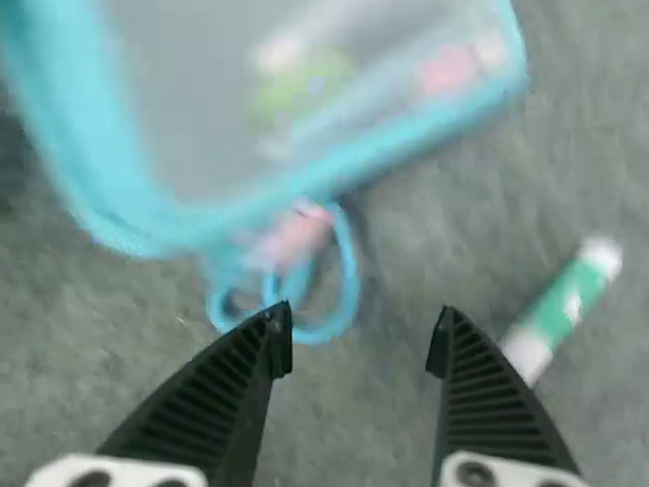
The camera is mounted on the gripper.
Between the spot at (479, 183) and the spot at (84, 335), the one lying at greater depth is the spot at (479, 183).
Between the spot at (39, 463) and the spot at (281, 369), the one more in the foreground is the spot at (281, 369).
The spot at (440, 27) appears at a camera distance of 232 mm.
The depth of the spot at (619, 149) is 248 mm.
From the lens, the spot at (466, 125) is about 232 mm away.
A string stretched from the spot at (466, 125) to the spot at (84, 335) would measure 198 mm.
